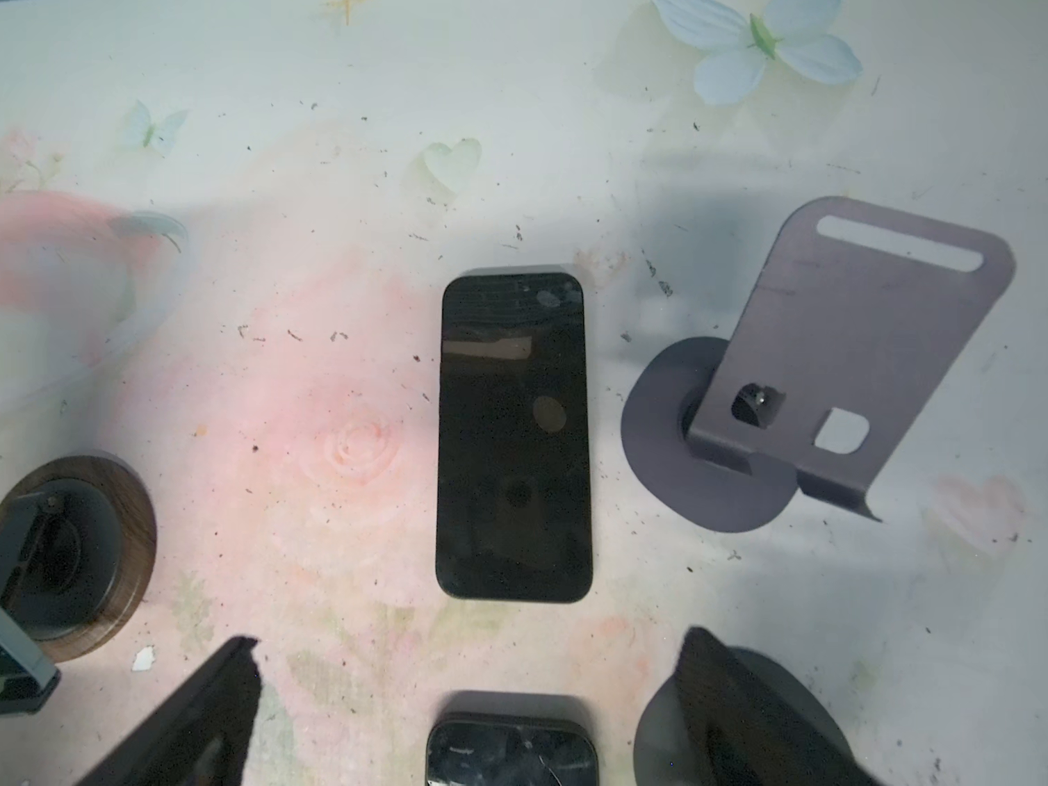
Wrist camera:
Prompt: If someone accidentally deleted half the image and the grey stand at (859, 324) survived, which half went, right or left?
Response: left

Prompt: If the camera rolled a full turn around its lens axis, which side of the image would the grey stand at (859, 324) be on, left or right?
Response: right

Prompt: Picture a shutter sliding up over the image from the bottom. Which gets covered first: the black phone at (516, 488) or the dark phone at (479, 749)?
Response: the dark phone

